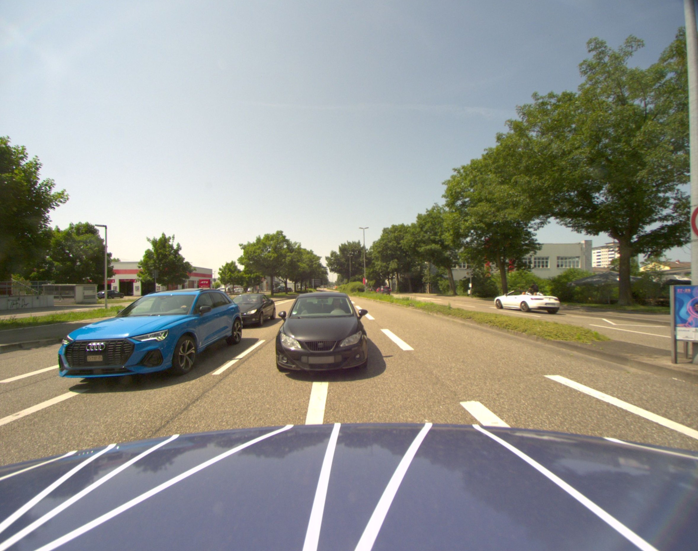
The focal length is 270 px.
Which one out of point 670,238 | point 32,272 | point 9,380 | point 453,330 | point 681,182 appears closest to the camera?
point 9,380

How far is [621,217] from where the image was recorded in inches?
661

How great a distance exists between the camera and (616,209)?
59.5 ft

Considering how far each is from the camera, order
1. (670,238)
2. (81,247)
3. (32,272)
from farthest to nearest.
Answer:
(81,247)
(670,238)
(32,272)

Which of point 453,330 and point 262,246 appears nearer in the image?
point 453,330

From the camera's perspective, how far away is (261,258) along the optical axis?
43.6m

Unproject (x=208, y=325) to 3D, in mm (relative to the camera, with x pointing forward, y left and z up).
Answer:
(5914, 3198, -1135)

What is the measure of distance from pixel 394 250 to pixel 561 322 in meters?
48.5

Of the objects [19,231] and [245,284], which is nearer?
[19,231]

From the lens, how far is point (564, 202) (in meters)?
17.0

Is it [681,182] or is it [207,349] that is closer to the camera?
[207,349]

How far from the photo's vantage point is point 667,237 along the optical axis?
52.2ft

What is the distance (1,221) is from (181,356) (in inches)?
429

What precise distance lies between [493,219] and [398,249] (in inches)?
1521

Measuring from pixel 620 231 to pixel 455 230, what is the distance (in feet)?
38.7

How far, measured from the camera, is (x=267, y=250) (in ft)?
148

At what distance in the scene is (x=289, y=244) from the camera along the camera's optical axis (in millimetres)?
43721

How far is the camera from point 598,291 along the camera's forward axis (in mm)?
24150

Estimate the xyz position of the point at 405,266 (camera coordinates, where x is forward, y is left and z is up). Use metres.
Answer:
(62.90, -12.74, 2.01)

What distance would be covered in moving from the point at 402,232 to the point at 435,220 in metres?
20.8

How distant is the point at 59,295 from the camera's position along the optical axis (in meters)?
22.3

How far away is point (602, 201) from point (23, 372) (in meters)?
27.5

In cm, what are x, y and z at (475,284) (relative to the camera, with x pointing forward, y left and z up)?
(4208, -1912, -152)
